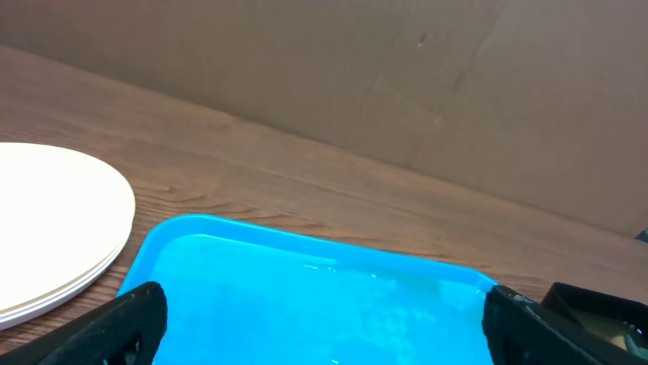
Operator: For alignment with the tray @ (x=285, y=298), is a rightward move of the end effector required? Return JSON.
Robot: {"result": false}
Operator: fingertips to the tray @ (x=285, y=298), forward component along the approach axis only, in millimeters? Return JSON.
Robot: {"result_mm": 150}
